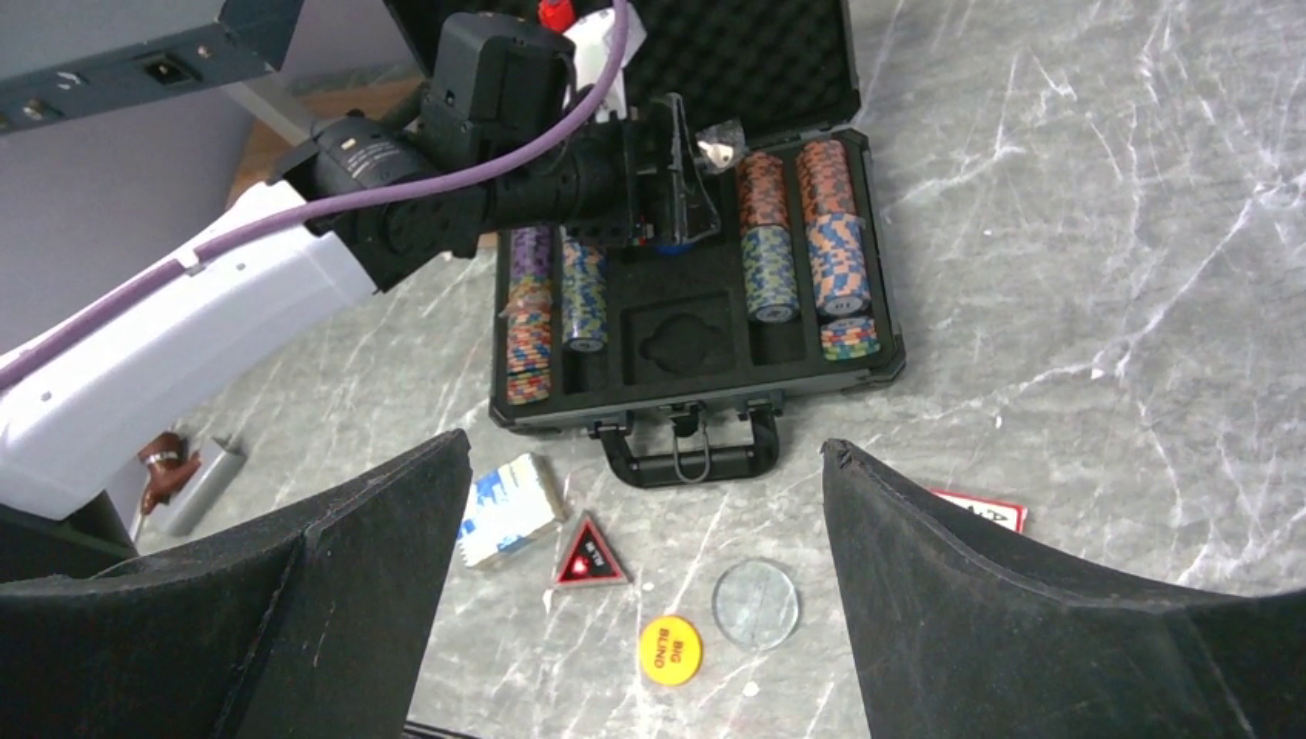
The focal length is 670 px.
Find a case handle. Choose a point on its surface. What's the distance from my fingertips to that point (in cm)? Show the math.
Where the fingertips would meet: pixel (639, 450), depth ≈ 14.9 cm
Case handle: pixel (727, 462), depth ≈ 51.4 cm
Ahead = object depth - fingertip depth = 51.4 - 14.9 = 36.5 cm
Right of the fingertips ≈ 5.4 cm
Down from the fingertips ≈ 5.5 cm
Distance = √(ahead² + right² + down²) = √(36.5² + 5.4² + 5.5²) = 37.3 cm
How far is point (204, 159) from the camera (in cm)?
82.7
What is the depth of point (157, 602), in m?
0.06
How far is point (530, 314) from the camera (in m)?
0.56
